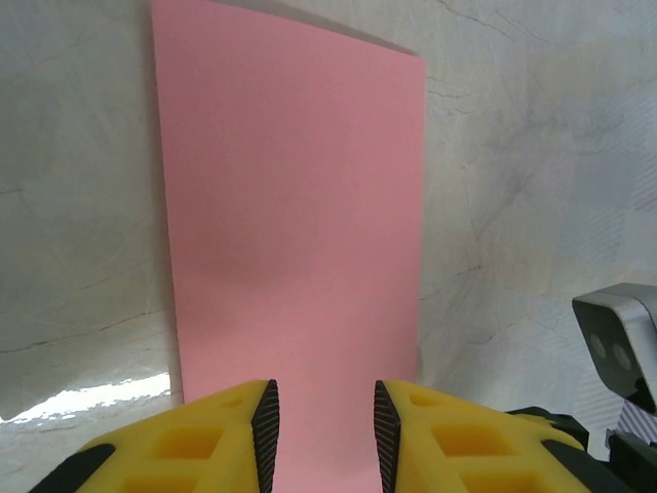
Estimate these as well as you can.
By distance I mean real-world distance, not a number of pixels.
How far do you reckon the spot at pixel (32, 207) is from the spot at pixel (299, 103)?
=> 0.074 m.
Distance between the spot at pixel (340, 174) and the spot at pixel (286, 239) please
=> 0.029 m.
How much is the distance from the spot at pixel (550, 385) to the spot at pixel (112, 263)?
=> 0.354 m.
